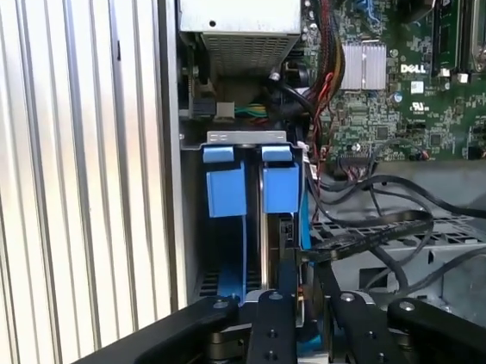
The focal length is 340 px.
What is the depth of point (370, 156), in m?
0.340
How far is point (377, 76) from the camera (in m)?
0.326
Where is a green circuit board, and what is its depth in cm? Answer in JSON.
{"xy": [448, 114], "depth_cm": 34.8}
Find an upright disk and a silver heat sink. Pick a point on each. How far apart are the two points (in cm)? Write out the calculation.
Upright disk: at (280, 190), depth ≈ 19.5 cm
Silver heat sink: at (364, 67), depth ≈ 32.3 cm
Offset across the image ≈ 13.6 cm
Depth offset = 32.3 − 19.5 = 12.8 cm
Total distance = √(offset across the image² + depth offset²) = √(13.6² + 12.8²) = 18.7 cm
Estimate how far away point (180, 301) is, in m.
0.184
